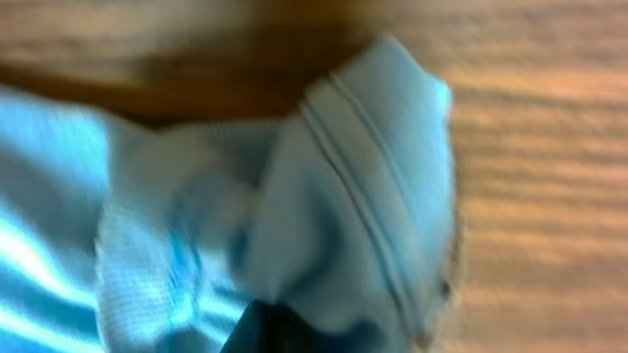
I'd like the distance from the camera to point (247, 202). [inches] Say it as you would aloud.
Answer:
four inches
What's the distance from my viewpoint to point (372, 171) (inches)? Say it as you would aloud.
Answer:
four inches
Distance of point (335, 62) from the lens (inches)? Say it as you would aloud.
Answer:
four inches
How far does point (581, 98) lie from the point of view of this shot (inches)? Say it as you would aloud.
Answer:
four inches
Depth to point (605, 167), please. [inches] Say it as you would aloud.
Answer:
four inches
What's the distance from my viewpoint to point (604, 199) (inches)? Say it as you would aloud.
Answer:
five inches
